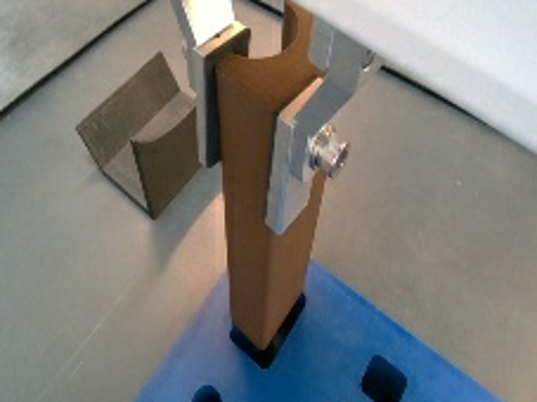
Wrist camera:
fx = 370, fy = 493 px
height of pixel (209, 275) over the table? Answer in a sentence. Pixel (209, 275) is 0.0 in above the table.
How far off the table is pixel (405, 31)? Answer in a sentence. Relative to the table, the height of pixel (405, 31) is 9.2 in.
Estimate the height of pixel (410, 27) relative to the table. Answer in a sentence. Pixel (410, 27) is 9.3 in above the table.
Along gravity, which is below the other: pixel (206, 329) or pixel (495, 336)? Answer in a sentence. Of pixel (206, 329) and pixel (495, 336), pixel (495, 336) is lower.
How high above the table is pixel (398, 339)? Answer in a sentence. Relative to the table, the height of pixel (398, 339) is 1.9 in.
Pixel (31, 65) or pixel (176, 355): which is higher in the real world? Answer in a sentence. Of pixel (31, 65) and pixel (176, 355), pixel (176, 355) is higher.
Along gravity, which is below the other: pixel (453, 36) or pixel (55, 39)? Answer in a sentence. The one that's lower is pixel (55, 39).
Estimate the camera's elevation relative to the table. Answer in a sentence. The lens's height over the table is 10.8 in.
